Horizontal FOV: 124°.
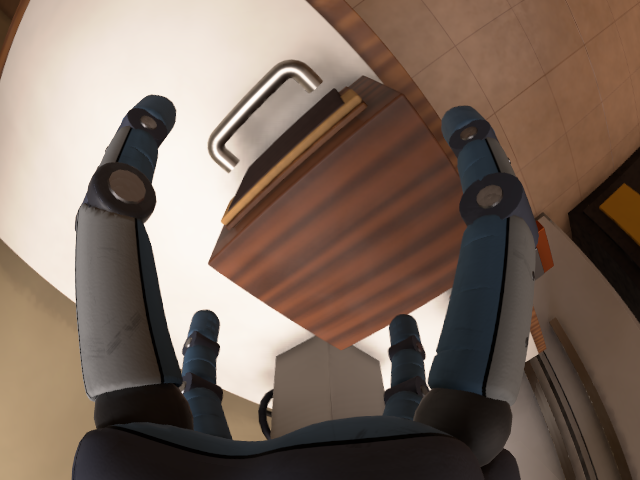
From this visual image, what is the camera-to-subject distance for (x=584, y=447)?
0.53 m

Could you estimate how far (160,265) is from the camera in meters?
0.39

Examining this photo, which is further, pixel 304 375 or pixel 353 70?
pixel 304 375

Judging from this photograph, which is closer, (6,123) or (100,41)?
(100,41)

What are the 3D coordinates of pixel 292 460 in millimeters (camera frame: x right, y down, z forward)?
(-3, 24, 26)

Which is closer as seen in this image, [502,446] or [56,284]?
[502,446]

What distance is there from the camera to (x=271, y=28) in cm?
22.6

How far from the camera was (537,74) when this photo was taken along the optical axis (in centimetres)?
85.3

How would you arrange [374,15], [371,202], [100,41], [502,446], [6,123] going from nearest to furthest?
[502,446] < [371,202] < [100,41] < [6,123] < [374,15]

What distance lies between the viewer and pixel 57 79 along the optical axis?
0.22 meters

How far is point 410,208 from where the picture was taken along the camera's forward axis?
19.0 cm

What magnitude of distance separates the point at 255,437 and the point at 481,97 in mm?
1378

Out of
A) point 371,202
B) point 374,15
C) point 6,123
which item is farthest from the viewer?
point 374,15

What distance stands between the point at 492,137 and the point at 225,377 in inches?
25.97

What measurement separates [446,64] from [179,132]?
0.99m

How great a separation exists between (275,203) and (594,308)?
4.259 feet

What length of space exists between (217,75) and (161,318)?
0.28m

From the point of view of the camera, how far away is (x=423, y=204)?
0.19 metres

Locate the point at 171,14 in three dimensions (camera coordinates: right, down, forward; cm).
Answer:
(-14.6, -22.2, 20.6)

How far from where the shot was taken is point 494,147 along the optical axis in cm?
7.3

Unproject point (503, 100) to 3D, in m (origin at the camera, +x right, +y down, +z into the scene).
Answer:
(0.734, -0.558, 0.936)

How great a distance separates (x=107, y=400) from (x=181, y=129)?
0.31 m

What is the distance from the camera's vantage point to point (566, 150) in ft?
3.42
